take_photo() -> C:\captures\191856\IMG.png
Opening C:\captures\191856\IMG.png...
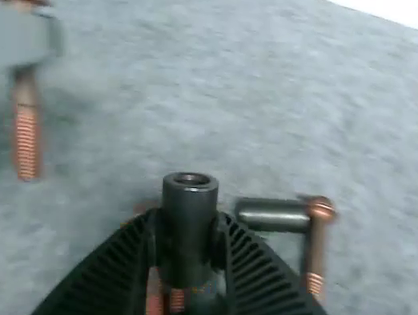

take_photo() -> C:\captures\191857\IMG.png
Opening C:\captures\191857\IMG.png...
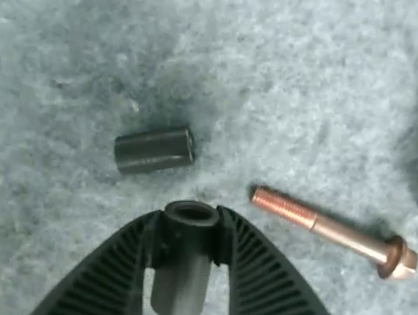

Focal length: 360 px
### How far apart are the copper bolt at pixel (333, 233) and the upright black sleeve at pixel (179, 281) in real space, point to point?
~0.077 m

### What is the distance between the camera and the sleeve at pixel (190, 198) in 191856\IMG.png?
~0.116 m

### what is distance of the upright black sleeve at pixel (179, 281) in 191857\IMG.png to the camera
~0.116 m

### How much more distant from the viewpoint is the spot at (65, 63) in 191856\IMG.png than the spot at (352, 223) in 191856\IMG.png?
~0.085 m

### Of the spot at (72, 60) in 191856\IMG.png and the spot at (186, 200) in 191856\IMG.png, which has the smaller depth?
The spot at (186, 200) in 191856\IMG.png

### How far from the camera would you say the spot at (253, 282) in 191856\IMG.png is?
~0.094 m

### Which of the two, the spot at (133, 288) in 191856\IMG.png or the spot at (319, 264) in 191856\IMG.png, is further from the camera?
The spot at (319, 264) in 191856\IMG.png

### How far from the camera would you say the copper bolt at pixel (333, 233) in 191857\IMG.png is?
~0.159 m

